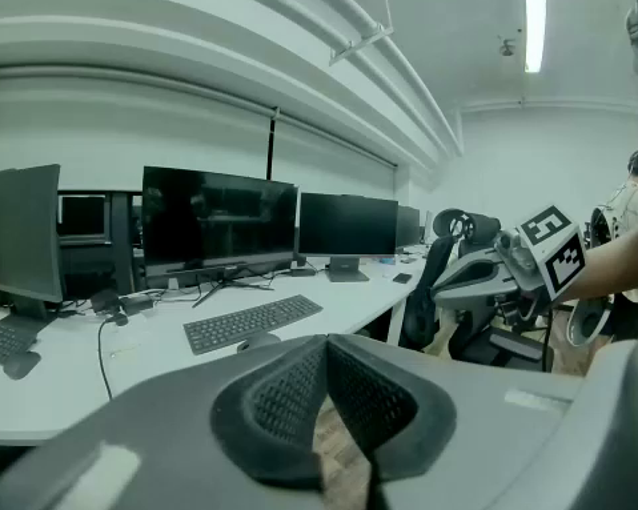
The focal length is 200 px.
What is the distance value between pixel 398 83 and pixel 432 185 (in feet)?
5.620

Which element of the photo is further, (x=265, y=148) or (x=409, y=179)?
(x=409, y=179)

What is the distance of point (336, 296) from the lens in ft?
2.755

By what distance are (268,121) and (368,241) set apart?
3.374ft

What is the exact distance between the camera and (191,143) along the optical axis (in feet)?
2.951

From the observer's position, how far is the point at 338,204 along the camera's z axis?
3.281ft

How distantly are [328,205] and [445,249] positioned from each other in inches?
25.75

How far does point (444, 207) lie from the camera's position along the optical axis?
2747 mm

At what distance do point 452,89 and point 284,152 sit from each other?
277.4cm

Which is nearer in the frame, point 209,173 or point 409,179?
point 209,173

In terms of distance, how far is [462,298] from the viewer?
0.647 ft

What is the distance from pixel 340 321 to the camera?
24.97 inches

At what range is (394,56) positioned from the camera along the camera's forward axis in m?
0.801

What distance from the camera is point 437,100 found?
2278mm

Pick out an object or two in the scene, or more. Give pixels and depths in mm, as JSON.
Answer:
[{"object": "dark monitors", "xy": [219, 224], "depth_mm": 702}]

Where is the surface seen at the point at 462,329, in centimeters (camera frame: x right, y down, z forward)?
(79.4, 43.5, 95.2)

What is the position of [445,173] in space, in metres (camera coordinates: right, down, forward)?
(1.996, -1.256, 2.674)

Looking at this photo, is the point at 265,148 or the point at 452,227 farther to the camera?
the point at 265,148
